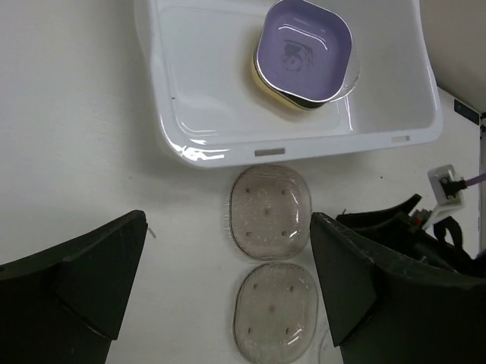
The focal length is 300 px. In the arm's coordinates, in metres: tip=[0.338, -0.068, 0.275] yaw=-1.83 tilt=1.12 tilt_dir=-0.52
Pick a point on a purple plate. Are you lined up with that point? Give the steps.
Purple plate: at (304, 49)
Where the gripper would land, going straight down: (140, 228)
Gap right in the picture ~ 0.224 m
Gap up in the picture ~ 0.282 m
Picture right, in the arm's axes = (cos(yaw), sin(yaw)) = (cos(-1.83), sin(-1.83)) = (-0.256, -0.967)
Picture up, in the arm's axes = (-sin(yaw), cos(yaw)) = (0.967, -0.256)
Move = gap right * picture right + gap up * picture up = 0.224 * (-0.256, -0.967) + 0.282 * (0.967, -0.256) = (0.215, -0.289) m
Target = tip + move = (0.338, -0.068) + (0.215, -0.289) = (0.553, -0.357) m
Distance to move = sqrt(0.215**2 + (-0.289)**2) = 0.360 m
Lined up (within 0.02 m)? 0.360 >= 0.02, so no
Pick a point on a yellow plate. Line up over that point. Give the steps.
Yellow plate: at (267, 91)
Where the gripper would land, going straight down: (140, 228)
Gap right in the picture ~ 0.170 m
Gap up in the picture ~ 0.209 m
Picture right, in the arm's axes = (cos(yaw), sin(yaw)) = (cos(-1.83), sin(-1.83)) = (-0.256, -0.967)
Picture up, in the arm's axes = (-sin(yaw), cos(yaw)) = (0.967, -0.256)
Move = gap right * picture right + gap up * picture up = 0.170 * (-0.256, -0.967) + 0.209 * (0.967, -0.256) = (0.159, -0.218) m
Target = tip + move = (0.338, -0.068) + (0.159, -0.218) = (0.497, -0.286) m
Distance to move = sqrt(0.159**2 + (-0.218)**2) = 0.270 m
Already lined up (within 0.02 m)? 0.270 >= 0.02, so no
